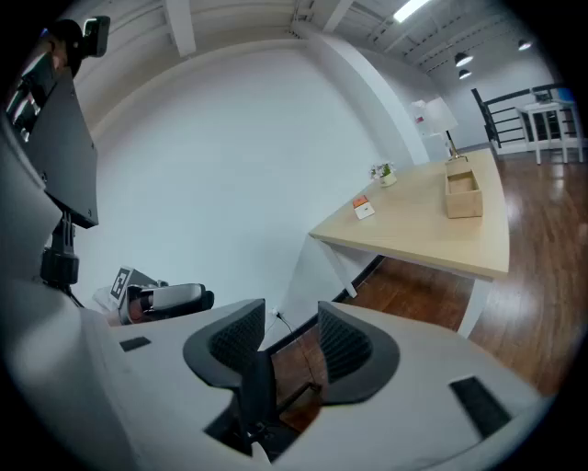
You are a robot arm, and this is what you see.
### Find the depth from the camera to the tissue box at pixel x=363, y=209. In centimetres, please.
66.7 centimetres

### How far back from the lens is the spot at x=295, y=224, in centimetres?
100.1 centimetres

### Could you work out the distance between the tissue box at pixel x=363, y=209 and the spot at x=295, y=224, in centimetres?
48.2 centimetres

